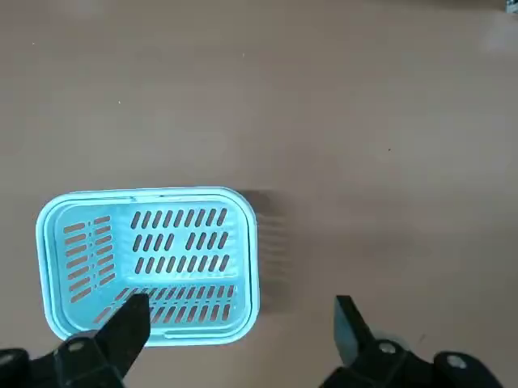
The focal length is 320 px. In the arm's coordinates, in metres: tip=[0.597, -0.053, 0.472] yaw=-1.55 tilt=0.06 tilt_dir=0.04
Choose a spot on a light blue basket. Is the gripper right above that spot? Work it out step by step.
Light blue basket: pixel (251, 243)
Spot straight below the gripper: (260, 207)
Error right in the image ≈ -0.011 m
Error up in the image ≈ -0.035 m
Image right, in the arm's axes = (cos(yaw), sin(yaw)) = (cos(-1.55), sin(-1.55)) = (0.021, -1.000)
Image up, in the arm's axes = (-sin(yaw), cos(yaw)) = (1.000, 0.021)
Move = error right × image right + error up × image up = -0.011 × (0.021, -1.000) + (-0.035) × (1.000, 0.021) = (-0.035, 0.010) m
Target = tip + move = (0.597, -0.053) + (-0.035, 0.010) = (0.562, -0.043) m
Distance to move = √((-0.035)² + 0.010²) = 0.036 m
Lined up (within 0.02 m)? 0.036 ≥ 0.02, so no
